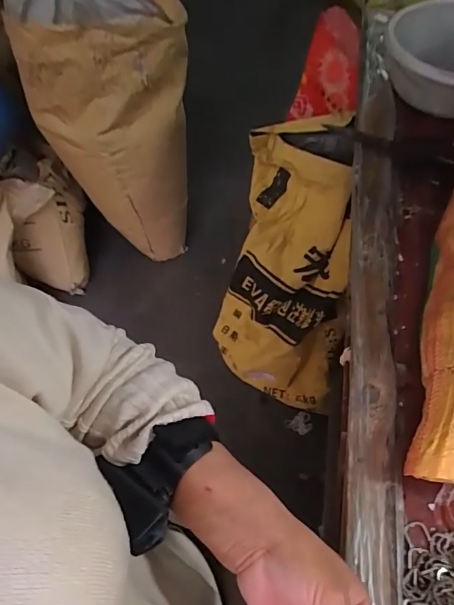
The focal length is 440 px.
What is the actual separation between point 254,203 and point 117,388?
737 mm

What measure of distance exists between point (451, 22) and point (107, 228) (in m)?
1.09

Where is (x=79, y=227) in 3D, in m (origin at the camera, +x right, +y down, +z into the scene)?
(-0.455, -0.225, 1.455)

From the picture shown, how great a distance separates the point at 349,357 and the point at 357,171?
11.11 inches

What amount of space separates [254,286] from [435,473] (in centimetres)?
74.6

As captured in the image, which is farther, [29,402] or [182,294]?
[182,294]

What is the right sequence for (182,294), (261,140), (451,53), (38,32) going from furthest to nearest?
(182,294) → (38,32) → (261,140) → (451,53)

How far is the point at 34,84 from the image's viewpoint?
1127 mm

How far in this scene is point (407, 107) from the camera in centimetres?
64.3

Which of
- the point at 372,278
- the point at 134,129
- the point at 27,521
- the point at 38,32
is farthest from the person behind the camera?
the point at 134,129

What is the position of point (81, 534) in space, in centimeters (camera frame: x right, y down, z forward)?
(-6.5, 10.5, 19.3)

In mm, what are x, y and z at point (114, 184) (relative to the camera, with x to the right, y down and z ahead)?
(-304, -317, 1286)

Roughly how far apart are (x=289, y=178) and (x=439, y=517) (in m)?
0.71

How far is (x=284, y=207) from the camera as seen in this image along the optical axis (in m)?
0.94

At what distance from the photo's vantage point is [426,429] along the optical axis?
322 mm

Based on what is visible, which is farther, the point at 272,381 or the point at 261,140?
the point at 272,381

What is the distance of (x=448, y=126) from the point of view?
613 millimetres

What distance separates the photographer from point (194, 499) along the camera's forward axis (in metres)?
0.28

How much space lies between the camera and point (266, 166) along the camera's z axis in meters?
0.94

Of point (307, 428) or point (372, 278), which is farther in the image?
point (307, 428)

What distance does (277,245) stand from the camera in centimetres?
97.0

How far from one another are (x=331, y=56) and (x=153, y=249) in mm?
747

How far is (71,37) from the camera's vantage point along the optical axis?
3.315 ft
